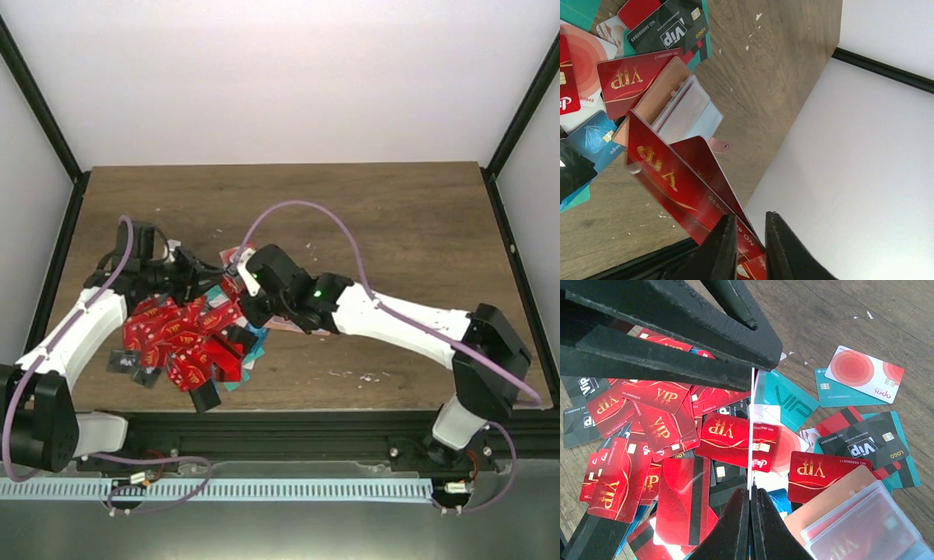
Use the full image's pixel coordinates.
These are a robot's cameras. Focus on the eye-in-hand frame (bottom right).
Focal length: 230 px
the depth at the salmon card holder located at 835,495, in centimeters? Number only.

23.2

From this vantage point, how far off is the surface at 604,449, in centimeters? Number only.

26.2

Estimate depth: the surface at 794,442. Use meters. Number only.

0.259

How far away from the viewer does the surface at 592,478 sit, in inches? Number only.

10.0

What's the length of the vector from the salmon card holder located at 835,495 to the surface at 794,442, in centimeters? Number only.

6.9

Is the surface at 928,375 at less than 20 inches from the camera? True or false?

True

